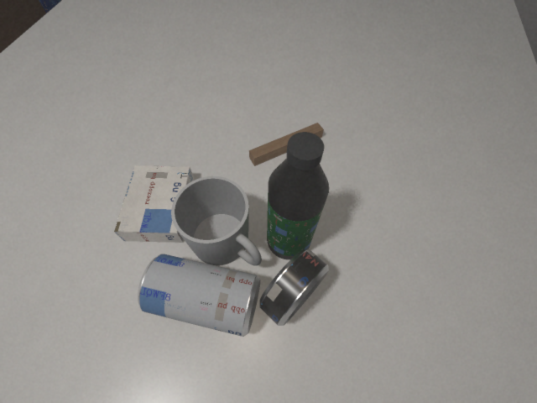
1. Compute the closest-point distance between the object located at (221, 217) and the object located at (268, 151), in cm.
9.1
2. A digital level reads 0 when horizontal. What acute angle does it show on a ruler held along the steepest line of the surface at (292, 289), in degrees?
19
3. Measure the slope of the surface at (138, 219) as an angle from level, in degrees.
0
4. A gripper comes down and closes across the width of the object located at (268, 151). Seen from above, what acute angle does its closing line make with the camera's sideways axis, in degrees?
60
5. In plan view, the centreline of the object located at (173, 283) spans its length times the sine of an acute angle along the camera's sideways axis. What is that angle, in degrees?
79
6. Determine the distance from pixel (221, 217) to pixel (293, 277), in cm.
16.2
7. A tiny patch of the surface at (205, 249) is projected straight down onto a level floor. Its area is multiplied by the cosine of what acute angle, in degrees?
87
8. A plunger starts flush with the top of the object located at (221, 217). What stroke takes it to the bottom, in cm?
8.2
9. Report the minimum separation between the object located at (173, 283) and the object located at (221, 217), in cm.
0.8
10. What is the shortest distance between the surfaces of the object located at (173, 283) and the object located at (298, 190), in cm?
4.4
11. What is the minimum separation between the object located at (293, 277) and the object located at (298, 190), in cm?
0.8
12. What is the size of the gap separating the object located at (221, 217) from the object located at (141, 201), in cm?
0.9
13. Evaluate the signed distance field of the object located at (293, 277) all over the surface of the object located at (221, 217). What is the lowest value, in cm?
2.9
